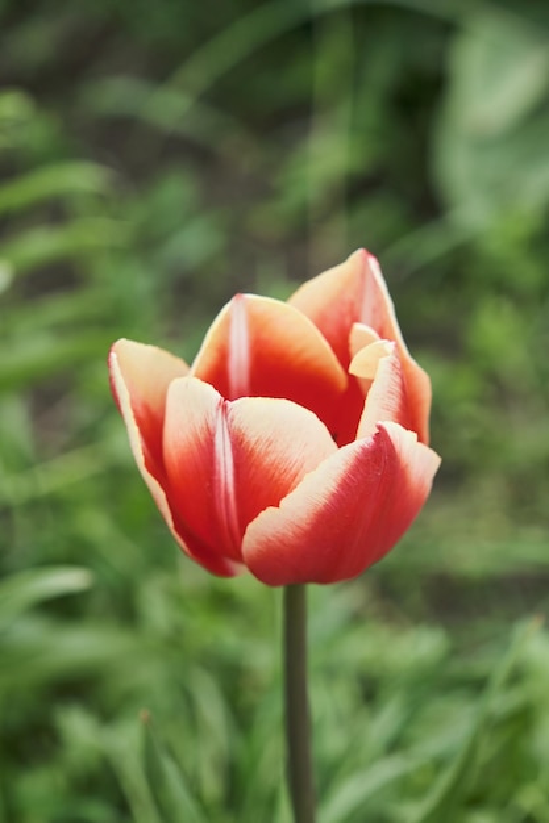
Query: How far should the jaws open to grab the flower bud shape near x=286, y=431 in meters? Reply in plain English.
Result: Around 0.053 m, I'd say.
